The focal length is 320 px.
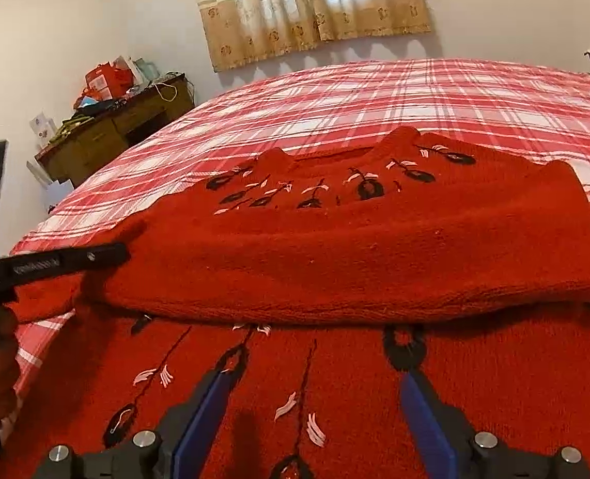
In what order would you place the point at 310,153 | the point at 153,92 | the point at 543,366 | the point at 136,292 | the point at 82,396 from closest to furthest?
the point at 543,366
the point at 82,396
the point at 136,292
the point at 310,153
the point at 153,92

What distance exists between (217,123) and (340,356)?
662 mm

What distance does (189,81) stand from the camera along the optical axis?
228.8 cm

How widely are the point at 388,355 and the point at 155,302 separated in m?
0.143

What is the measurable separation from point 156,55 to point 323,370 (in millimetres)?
2918

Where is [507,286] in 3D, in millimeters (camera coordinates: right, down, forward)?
(91, 17, 114)

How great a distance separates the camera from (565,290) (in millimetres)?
101

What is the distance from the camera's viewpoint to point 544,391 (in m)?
0.078

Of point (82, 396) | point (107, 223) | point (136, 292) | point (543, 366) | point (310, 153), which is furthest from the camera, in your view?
point (107, 223)

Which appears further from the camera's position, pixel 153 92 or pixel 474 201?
pixel 153 92

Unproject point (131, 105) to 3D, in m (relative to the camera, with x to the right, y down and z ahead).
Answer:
(-1.101, -0.952, 1.806)

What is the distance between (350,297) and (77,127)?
6.483 ft

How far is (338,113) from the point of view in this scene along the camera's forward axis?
45.9 cm

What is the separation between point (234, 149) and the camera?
442mm

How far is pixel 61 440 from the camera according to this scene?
12.0cm

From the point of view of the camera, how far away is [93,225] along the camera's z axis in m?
0.417

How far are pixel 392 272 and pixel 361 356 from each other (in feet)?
0.143

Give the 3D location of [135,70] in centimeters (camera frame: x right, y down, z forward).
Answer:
(-130.3, -143.4, 209.0)

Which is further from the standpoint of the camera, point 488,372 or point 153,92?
point 153,92

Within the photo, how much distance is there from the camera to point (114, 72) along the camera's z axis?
1927 mm

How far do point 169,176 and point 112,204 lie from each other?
0.112m

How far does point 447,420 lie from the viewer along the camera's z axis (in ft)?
0.229

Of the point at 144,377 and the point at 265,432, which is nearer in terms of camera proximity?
the point at 265,432
